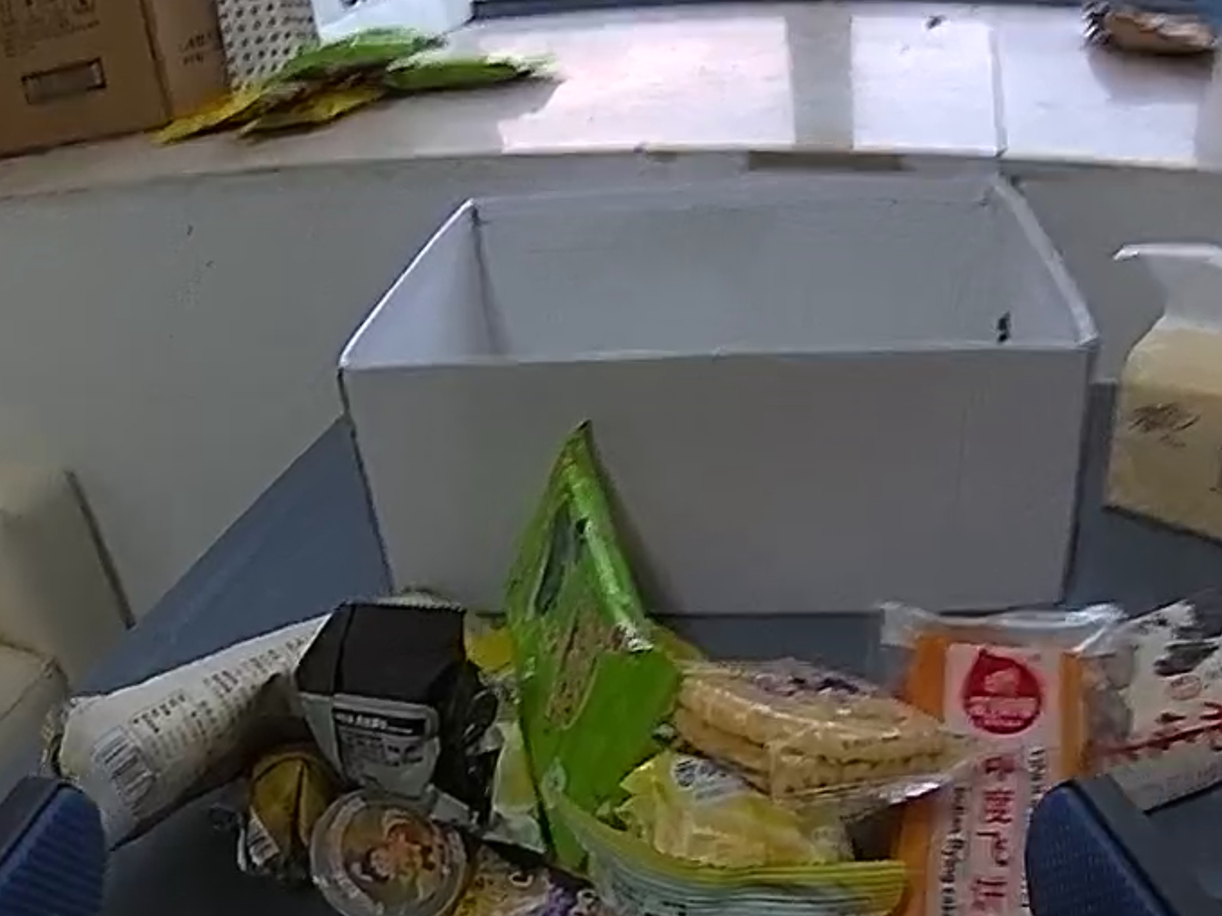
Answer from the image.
(1) If the robot picked up the box at (722, 450), would it need to carry it left or right to reach the orange packet at (992, 810)?
Solution: right
(2) In the displayed image, does the orange packet at (992, 810) lie down or up relative to the box at (722, 450)?
Solution: down
(3) Is a gripper opening of 9 in wide enough to fit around the box at (722, 450)? True or false?
Solution: false
